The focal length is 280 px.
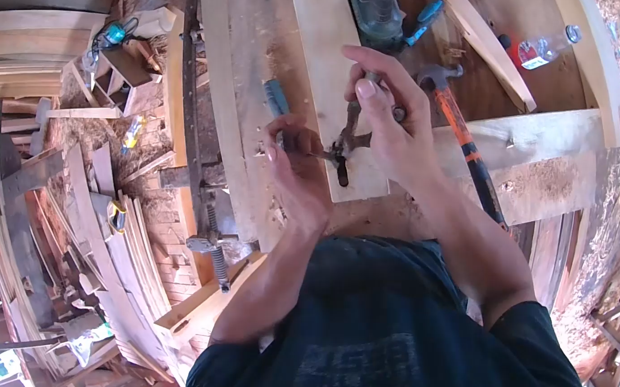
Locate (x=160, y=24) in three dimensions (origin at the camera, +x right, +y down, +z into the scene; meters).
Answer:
(-0.583, -0.652, 0.808)

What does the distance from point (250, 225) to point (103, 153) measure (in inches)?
37.40

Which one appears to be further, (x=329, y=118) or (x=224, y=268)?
(x=224, y=268)

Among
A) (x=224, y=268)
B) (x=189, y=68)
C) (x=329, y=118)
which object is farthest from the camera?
(x=224, y=268)

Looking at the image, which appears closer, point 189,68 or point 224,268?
point 189,68

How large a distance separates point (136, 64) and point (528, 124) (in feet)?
4.14

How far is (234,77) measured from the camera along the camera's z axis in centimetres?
52.5

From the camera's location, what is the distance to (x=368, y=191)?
0.41 metres

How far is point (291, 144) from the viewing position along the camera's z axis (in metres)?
0.28

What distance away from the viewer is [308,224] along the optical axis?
29.1 cm

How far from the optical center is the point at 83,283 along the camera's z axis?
3.791ft

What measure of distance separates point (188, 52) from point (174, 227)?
719mm

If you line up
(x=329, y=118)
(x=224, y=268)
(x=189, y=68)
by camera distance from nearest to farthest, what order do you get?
1. (x=329, y=118)
2. (x=189, y=68)
3. (x=224, y=268)

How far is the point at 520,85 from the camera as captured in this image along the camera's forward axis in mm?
377

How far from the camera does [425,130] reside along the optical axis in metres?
0.22

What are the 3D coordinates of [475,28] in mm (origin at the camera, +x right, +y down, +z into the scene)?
(312, -303, 377)

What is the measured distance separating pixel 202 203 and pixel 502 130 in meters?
0.62

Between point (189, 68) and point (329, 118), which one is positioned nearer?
point (329, 118)

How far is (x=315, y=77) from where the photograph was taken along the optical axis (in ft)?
1.31

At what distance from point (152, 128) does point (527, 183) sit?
4.020 ft

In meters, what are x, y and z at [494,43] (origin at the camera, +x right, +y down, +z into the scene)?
(0.344, -0.274, 0.371)

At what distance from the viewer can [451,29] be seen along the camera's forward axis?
1.381 ft

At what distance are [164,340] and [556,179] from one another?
48.81 inches
